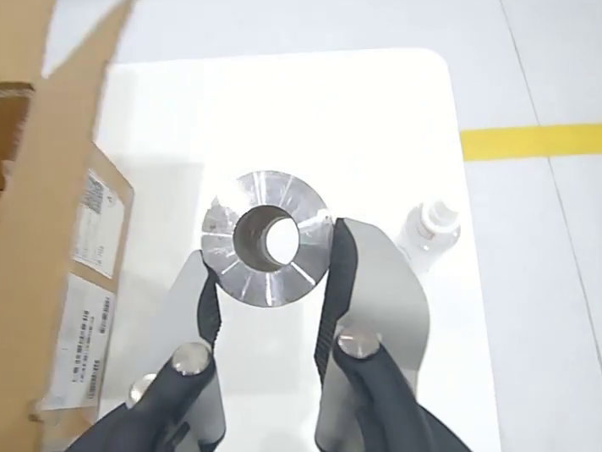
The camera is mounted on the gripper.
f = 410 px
Input: If the round metal disc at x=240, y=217 stays put and the small bottle at x=431, y=227 is nudged so they touch, which way is the small bottle at x=431, y=227 nudged, right or left, as the camera sees it?
[A] right
[B] left
Output: B
Input: Would moving the gripper leftward in the image take it from the small bottle at x=431, y=227 toward the round metal disc?
[A] yes
[B] no
Output: A
